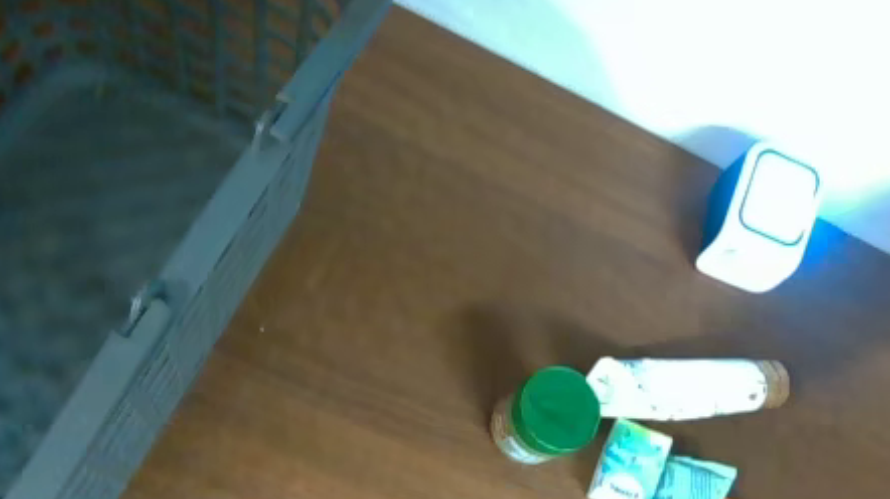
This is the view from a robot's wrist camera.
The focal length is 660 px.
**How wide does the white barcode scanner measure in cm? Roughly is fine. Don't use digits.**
ten centimetres

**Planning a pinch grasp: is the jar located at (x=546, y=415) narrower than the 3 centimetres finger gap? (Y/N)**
N

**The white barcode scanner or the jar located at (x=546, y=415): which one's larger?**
the white barcode scanner

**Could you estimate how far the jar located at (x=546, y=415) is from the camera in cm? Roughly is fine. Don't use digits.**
fifty centimetres

